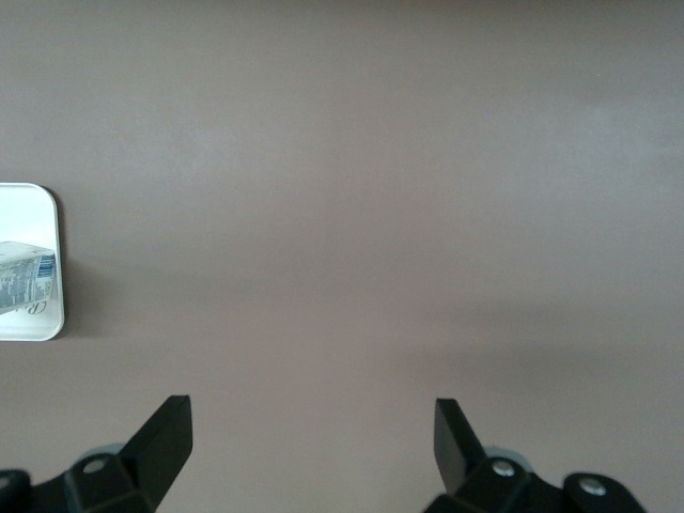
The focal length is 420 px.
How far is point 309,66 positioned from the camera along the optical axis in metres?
0.541

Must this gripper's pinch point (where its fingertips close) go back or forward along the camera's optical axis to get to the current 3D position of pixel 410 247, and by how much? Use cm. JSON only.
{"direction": "forward", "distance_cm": 40.6}

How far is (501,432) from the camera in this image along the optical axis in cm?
60.3

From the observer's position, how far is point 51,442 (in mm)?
614

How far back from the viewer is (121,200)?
1.857ft

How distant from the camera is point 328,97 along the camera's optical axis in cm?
54.5

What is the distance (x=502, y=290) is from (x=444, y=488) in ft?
1.027

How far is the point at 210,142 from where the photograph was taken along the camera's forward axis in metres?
0.555

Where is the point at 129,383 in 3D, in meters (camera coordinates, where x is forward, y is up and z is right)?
(0.601, -0.183, -0.314)

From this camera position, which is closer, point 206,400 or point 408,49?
point 408,49

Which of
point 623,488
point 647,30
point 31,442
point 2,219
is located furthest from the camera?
point 31,442

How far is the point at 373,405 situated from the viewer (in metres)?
0.601

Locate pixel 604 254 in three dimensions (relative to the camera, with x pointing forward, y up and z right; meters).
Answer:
(0.568, 0.005, 0.360)

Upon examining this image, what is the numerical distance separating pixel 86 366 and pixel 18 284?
150 mm

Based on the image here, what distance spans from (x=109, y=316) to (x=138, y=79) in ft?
1.084

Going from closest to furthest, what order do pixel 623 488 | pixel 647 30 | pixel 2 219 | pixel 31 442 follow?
pixel 623 488 → pixel 647 30 → pixel 2 219 → pixel 31 442

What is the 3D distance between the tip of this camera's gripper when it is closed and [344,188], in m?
0.426

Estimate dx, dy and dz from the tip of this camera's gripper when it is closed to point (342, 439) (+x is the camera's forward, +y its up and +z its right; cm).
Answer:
(44.4, -20.8, 0.8)

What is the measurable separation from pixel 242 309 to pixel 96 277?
211 mm

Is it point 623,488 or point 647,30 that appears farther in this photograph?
point 647,30

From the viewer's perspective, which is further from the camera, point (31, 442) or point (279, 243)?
point (31, 442)

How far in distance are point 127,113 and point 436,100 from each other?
0.413 m

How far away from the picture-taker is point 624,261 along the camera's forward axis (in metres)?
0.569

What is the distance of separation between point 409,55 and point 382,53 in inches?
1.43

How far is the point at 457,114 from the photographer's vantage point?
0.546 metres

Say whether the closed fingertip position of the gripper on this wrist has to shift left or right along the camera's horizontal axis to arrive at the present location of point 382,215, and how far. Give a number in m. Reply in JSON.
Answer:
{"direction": "right", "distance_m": 0.062}

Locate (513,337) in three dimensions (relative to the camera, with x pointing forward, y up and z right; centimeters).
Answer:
(58.4, -11.2, 23.9)
